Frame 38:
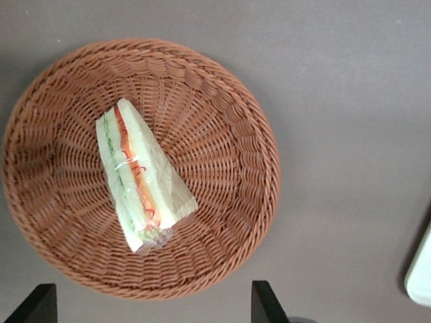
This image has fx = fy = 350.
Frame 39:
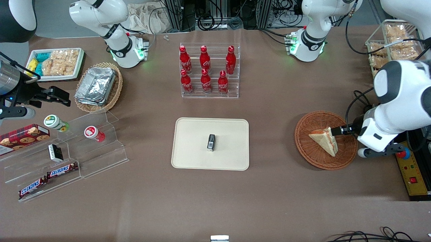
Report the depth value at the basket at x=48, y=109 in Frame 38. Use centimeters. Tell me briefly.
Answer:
Its depth is about 36.1cm.
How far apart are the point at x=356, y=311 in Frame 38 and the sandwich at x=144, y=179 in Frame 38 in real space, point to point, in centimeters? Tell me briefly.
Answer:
37.0cm
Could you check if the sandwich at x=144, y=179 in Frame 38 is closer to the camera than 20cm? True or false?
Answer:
false
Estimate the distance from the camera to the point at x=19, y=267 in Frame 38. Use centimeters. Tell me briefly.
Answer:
Estimated at 45.6cm.
